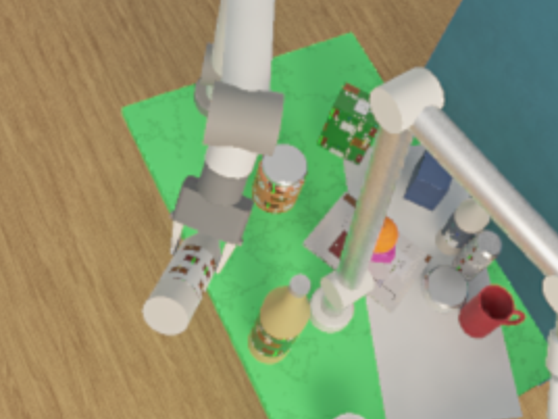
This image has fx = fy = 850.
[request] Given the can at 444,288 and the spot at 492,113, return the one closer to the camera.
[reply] the can at 444,288
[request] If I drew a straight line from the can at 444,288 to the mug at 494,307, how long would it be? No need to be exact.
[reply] approximately 0.1 m
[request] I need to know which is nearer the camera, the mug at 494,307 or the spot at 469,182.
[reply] the spot at 469,182
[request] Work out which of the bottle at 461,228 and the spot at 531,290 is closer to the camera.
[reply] the bottle at 461,228
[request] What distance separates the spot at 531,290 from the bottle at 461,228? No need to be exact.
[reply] approximately 0.7 m
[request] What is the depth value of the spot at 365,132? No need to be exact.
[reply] approximately 1.6 m
